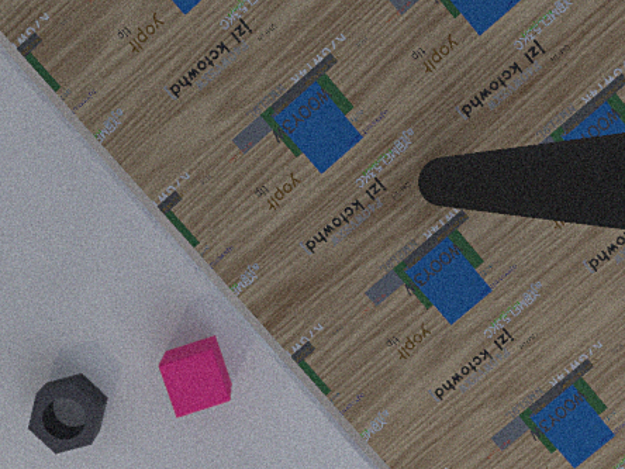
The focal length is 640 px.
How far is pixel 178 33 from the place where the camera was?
3.691 feet

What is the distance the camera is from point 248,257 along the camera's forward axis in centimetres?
116.9

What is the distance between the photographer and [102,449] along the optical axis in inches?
10.06

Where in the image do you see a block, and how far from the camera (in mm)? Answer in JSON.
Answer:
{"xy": [196, 376], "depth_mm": 235}

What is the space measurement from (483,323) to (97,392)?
3.469ft

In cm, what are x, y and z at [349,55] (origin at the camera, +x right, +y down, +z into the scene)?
(6.6, -32.0, 115.7)

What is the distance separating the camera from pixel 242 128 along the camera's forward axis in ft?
3.771

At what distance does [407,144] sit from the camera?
1.180m

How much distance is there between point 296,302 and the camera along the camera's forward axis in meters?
1.185

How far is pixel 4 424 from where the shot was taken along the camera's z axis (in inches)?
9.88

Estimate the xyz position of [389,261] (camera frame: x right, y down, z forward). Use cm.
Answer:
(14.1, 5.0, 119.5)

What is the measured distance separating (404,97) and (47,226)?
3.266 ft

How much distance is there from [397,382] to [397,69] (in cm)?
57.7

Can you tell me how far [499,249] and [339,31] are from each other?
494mm

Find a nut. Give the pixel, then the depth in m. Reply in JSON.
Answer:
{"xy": [59, 430], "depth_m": 0.247}

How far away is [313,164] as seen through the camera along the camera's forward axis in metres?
1.167
